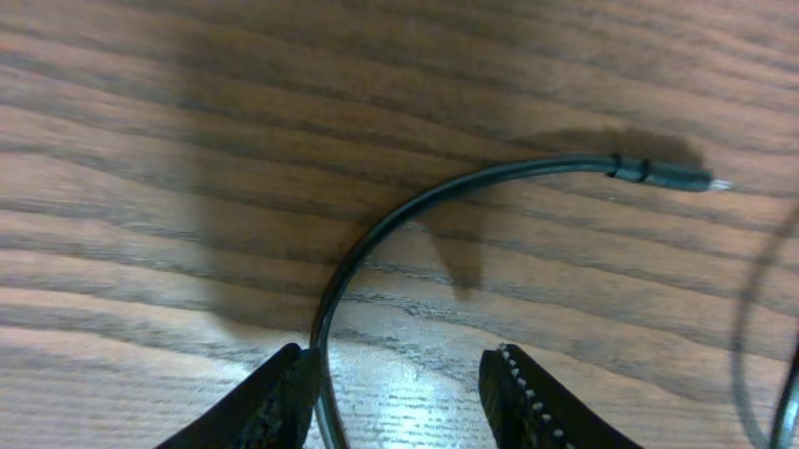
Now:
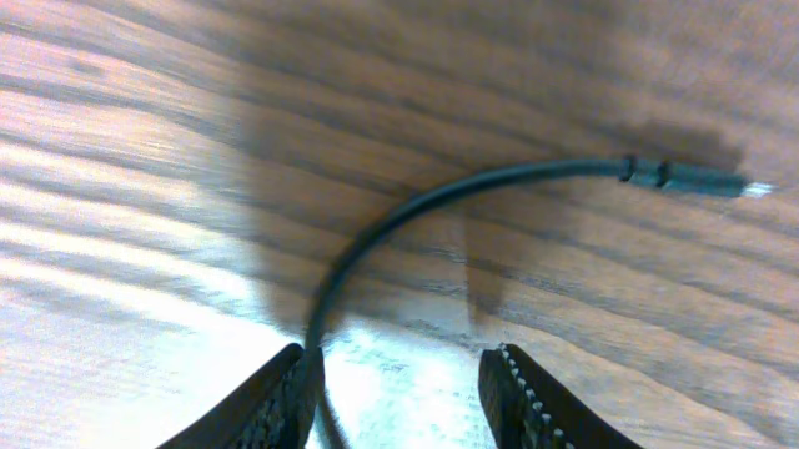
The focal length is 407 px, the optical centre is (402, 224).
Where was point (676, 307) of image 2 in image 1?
[583, 289]
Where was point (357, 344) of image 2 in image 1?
hidden
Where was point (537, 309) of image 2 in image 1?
[457, 306]
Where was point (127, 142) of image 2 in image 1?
[27, 188]
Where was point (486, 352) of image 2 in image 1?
on the gripper
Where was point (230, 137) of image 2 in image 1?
[135, 173]
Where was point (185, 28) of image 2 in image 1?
[75, 71]
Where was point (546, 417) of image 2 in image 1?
on the gripper
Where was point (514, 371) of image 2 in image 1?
on the gripper
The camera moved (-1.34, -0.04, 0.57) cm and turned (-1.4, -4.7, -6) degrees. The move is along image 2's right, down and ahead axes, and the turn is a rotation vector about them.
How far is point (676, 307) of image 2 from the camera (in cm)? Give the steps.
Match in image 1: (583, 289)
Lens distortion: small
With the camera's turn undone = (583, 289) rotated by (1.4, 4.7, 6) degrees = (616, 302)
Parallax in x = 616 − 676 = -60 px
Pixels from centre = 616 − 402 = 214 px
Depth = (focal length × move right − pixels from centre × move ahead) / parallax = (407 × (-1.34) − 214 × 0.57) / (-60) = (-545.38 − 121.98) / (-60) = -667.36 / (-60) = 11.1 cm
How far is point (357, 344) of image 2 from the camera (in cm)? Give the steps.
Match in image 1: hidden, so can't triangulate
Depth ≈ 10.9 cm
